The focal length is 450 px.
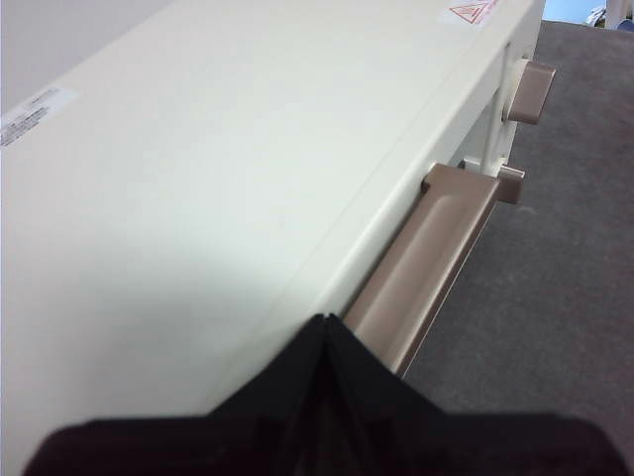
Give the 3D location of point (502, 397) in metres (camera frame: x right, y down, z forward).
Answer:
(0.120, 0.107, 0.305)

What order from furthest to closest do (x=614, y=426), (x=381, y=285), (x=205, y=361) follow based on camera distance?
(x=614, y=426) → (x=381, y=285) → (x=205, y=361)

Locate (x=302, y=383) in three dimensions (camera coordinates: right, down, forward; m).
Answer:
(-0.004, 0.029, 0.090)

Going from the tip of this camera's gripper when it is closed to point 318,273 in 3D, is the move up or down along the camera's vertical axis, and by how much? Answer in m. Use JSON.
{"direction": "up", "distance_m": 0.019}

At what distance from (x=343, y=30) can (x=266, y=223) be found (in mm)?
129

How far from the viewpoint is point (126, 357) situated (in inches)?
5.34

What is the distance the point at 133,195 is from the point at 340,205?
8.2 cm

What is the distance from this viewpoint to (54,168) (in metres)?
0.19

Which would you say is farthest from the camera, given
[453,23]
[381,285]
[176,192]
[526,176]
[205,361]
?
[526,176]

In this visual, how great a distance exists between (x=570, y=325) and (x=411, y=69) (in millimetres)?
234

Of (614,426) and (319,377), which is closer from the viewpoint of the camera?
(319,377)

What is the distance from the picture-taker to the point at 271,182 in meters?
0.17

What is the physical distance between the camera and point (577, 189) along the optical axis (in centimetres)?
40.8

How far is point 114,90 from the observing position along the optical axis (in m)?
0.23

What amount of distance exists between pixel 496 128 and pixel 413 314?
166 millimetres

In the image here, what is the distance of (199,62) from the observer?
23.0 cm

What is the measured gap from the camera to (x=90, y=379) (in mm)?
133

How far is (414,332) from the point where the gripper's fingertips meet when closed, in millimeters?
33

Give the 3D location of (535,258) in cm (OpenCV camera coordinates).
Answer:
(17.2, 1.6, 36.9)

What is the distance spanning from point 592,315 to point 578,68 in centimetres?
32.7

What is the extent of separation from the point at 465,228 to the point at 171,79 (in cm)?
15.9

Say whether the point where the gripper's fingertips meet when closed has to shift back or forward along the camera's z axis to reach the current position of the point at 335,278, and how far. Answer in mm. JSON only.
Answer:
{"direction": "forward", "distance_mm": 19}

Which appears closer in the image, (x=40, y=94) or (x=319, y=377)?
(x=319, y=377)

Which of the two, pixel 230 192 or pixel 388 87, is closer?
pixel 230 192

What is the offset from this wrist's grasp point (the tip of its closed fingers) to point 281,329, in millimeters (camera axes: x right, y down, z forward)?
(-14, -3, 10)

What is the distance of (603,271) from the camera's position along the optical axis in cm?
35.3

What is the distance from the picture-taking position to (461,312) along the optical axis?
0.35 metres
